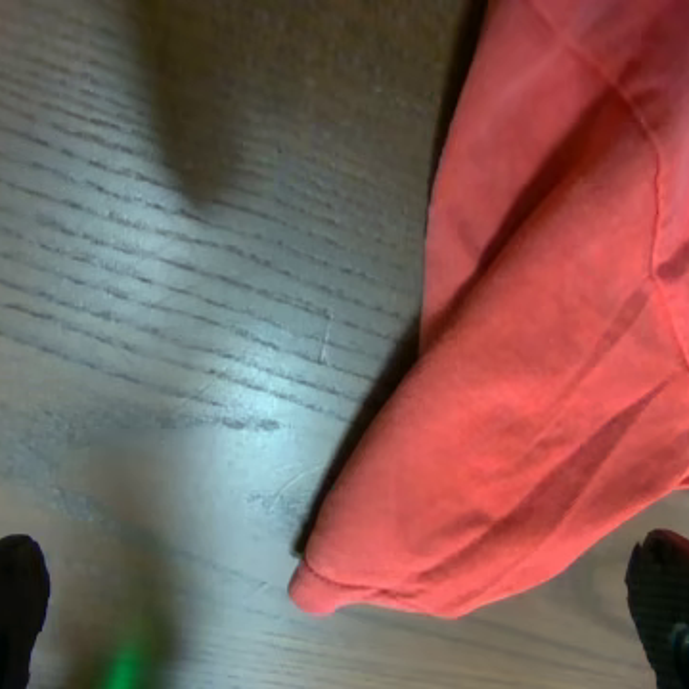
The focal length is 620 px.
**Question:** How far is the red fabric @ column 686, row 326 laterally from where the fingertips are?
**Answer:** 103 millimeters to the right

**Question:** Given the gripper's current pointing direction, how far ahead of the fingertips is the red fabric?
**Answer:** 95 millimeters

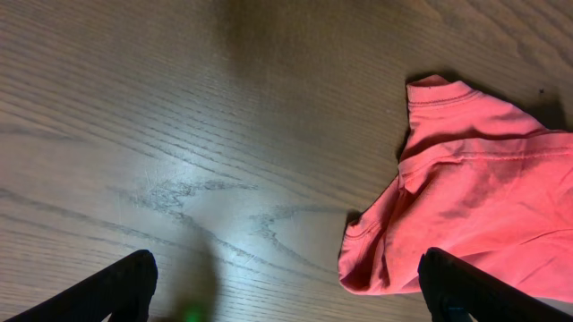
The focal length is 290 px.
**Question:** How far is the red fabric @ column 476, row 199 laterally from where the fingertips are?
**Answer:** 160 millimeters to the right

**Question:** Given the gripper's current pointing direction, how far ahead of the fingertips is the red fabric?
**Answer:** 135 millimeters

